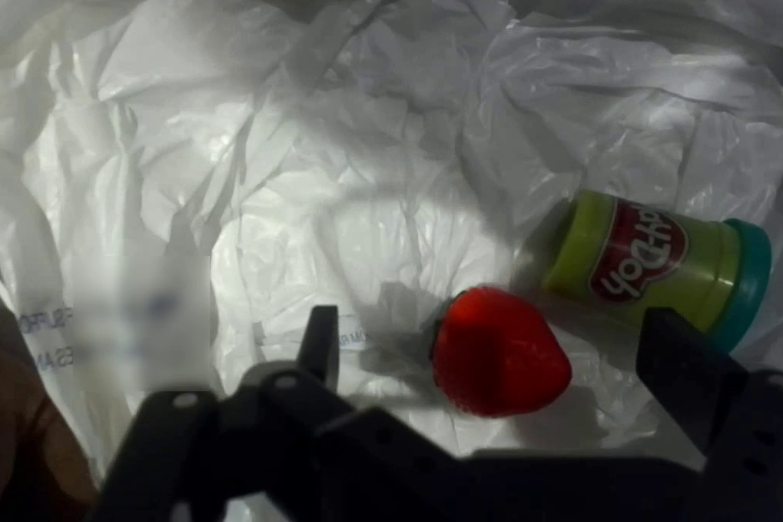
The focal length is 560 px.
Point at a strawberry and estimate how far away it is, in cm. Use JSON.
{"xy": [498, 353], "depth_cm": 18.3}
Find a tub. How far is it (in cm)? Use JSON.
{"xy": [659, 257], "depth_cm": 17.1}
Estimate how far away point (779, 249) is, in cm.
19.6
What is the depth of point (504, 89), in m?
0.200
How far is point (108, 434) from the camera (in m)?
0.188
